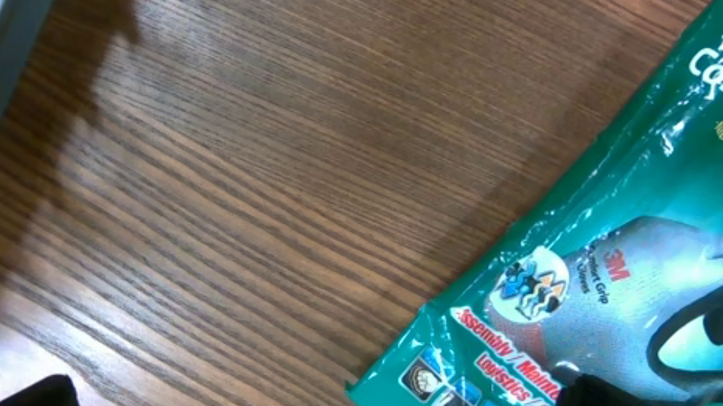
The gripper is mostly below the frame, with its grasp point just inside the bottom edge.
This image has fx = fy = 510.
fingertip plane to the green glove pack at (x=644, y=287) (centimetres): 10
gripper lateral delta to the green glove pack (centimetres; use signs: + is right): 13
